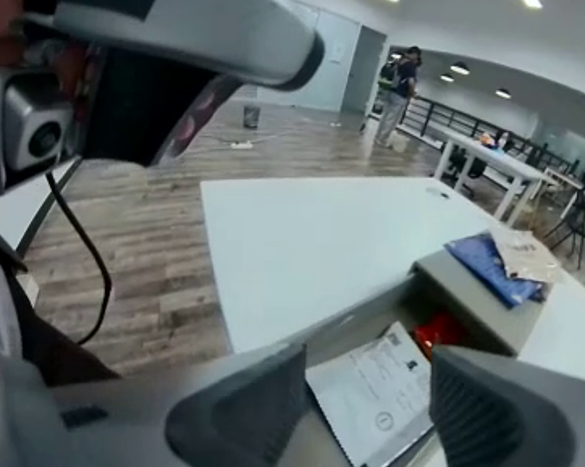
1. The surface at (362, 57) is how far from the camera?
[A] 4869 mm
[B] 7750 mm
A
2. depth of the surface at (260, 299)
[A] 60 mm
[B] 149 mm
[C] 236 mm
[D] 94 mm
C
3. What's farther from the viewpoint: the surface at (244, 286) or the surface at (448, 285)?
[A] the surface at (448, 285)
[B] the surface at (244, 286)
B
4. What is the direct line distance between the surface at (244, 286) and the surface at (448, 285)?
[A] 374 mm
[B] 190 mm
B
5. what depth is the surface at (343, 5) at
[A] 4070 mm
[B] 2634 mm
A
6. Need depth of the surface at (548, 76) from the camera.
[A] 4198 mm
[B] 1985 mm
B
7. distance camera the surface at (475, 336)
[A] 317 mm
[B] 156 mm
[C] 223 mm
B
